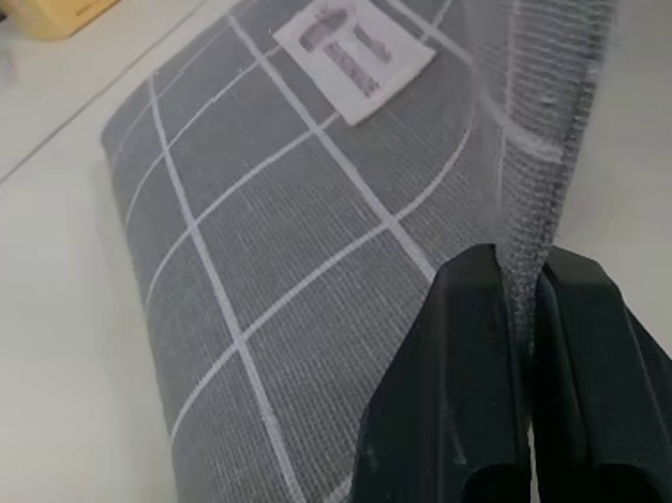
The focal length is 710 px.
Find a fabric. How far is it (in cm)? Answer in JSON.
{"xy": [289, 231], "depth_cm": 15.4}
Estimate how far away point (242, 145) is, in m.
0.189
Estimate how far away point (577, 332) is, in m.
0.071
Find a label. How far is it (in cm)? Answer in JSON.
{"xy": [361, 58], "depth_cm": 18.3}
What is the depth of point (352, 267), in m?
0.137
